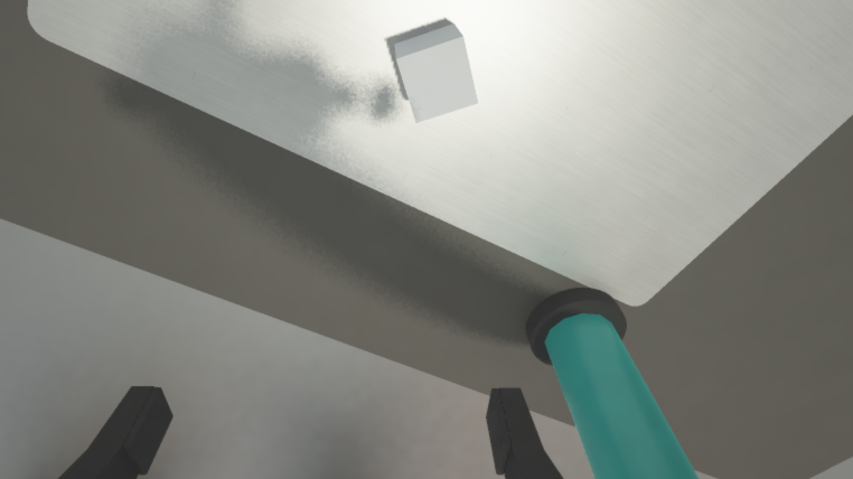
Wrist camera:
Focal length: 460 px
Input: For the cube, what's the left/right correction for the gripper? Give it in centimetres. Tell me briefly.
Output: My estimate is 4.4 cm right.
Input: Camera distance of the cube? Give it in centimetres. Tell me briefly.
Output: 26.7 cm or so.
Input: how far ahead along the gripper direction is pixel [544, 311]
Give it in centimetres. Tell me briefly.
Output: Pixel [544, 311]: 22.0 cm.
